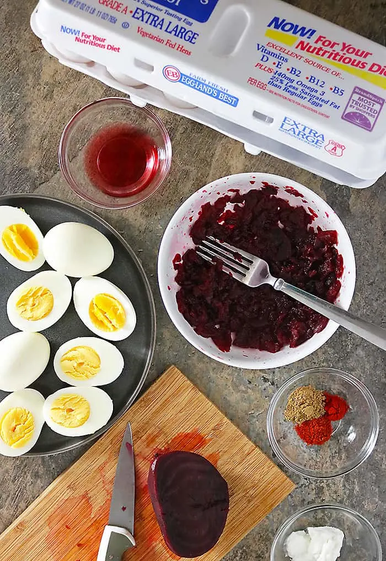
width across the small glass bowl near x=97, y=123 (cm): 9.2
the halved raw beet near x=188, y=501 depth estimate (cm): 71.0
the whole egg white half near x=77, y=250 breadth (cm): 4.3
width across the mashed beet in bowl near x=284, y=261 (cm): 13.0
